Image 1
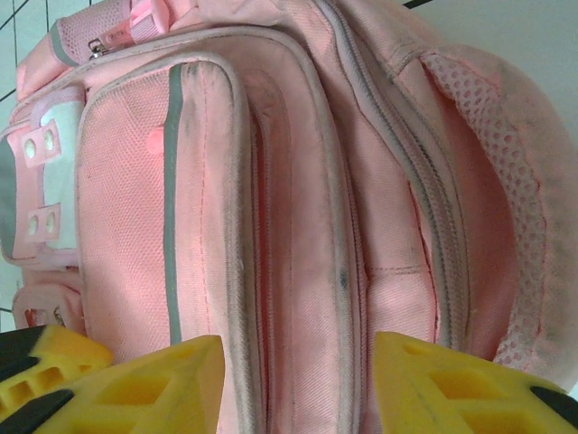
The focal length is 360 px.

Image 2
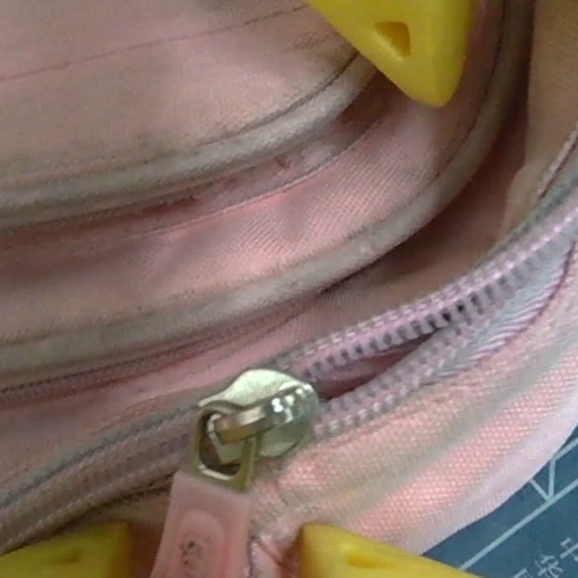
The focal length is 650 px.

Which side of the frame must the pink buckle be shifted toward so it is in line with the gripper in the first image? Right
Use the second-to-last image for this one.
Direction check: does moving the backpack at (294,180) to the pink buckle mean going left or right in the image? Left
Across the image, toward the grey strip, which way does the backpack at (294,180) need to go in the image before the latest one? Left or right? Left
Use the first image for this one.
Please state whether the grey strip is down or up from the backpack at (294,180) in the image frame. Up
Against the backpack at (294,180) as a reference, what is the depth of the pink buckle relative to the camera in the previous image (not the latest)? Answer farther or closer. Farther
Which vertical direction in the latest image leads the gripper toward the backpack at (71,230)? Up
